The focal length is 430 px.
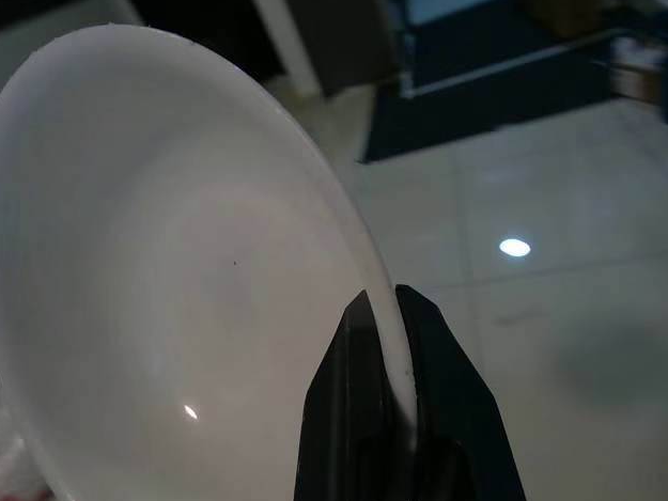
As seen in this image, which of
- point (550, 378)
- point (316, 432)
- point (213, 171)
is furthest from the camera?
point (550, 378)

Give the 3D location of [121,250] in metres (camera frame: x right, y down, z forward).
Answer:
(-0.071, 0.000, 0.145)

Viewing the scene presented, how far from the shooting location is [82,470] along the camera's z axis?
0.15 meters

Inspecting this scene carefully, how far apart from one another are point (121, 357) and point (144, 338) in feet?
0.04

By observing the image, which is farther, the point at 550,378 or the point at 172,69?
the point at 550,378

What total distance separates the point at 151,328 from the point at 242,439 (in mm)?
49

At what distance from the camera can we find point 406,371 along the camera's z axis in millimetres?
69

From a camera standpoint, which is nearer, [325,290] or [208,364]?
[325,290]

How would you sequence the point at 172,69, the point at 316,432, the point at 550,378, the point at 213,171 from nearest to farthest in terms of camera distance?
the point at 316,432 < the point at 172,69 < the point at 213,171 < the point at 550,378

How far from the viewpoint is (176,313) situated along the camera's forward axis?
0.14 m

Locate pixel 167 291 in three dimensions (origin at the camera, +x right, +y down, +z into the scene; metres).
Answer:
(-0.055, 0.013, 0.145)

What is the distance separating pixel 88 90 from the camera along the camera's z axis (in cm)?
10.7

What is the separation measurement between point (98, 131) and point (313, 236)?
67 millimetres

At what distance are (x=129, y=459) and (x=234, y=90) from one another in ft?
0.44

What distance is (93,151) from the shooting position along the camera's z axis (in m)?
0.12

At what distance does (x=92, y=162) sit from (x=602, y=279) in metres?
1.05

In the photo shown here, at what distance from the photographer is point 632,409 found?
82.4cm

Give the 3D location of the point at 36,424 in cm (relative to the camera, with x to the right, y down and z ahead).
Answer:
(-10.1, 5.9, 14.9)

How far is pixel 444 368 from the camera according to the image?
0.238 ft

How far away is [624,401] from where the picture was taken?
828 mm

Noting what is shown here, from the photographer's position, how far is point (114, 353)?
0.15 m

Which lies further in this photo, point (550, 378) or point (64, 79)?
point (550, 378)

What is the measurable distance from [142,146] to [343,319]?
0.08 m
